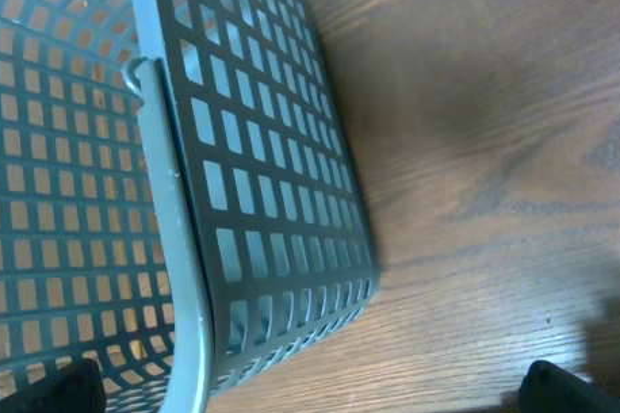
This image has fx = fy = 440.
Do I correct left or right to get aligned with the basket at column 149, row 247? Left.
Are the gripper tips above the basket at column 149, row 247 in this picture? No.
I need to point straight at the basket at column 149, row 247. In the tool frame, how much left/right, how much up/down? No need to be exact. 15 cm left, 13 cm down.
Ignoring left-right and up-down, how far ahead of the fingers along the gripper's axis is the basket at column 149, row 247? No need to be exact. 30 cm.
